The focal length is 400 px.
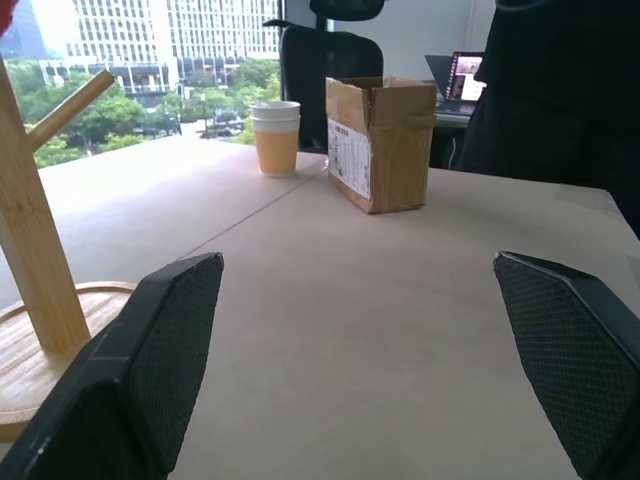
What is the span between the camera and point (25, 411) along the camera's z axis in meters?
0.193

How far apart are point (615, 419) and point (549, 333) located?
0.064ft

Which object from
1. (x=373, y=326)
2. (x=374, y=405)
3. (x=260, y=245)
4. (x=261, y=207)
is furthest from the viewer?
(x=261, y=207)

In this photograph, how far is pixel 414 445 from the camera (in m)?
0.182

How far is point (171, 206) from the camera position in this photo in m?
0.478

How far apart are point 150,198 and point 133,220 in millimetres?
76

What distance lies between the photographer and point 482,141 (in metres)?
0.751

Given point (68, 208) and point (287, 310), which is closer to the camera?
point (287, 310)

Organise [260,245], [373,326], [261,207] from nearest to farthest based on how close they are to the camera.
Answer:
[373,326], [260,245], [261,207]

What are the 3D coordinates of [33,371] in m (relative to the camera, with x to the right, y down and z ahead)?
(-0.161, 0.075, 0.217)

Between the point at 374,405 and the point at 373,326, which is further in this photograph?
the point at 373,326

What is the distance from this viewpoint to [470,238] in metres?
0.389

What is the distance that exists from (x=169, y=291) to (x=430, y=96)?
0.431 m

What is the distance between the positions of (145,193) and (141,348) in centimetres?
51.0

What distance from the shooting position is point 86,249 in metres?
0.373

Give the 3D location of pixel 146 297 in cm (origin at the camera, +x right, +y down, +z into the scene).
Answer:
(-3.1, 1.1, 7.0)

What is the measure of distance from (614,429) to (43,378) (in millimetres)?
253

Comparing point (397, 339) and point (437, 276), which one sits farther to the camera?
point (437, 276)

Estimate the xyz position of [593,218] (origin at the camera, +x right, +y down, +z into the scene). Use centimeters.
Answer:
(30.1, -2.1, 43.7)

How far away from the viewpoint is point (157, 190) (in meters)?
0.529

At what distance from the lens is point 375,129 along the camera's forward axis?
43.1cm

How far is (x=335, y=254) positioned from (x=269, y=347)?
134 mm

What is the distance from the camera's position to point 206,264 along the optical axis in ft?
0.297
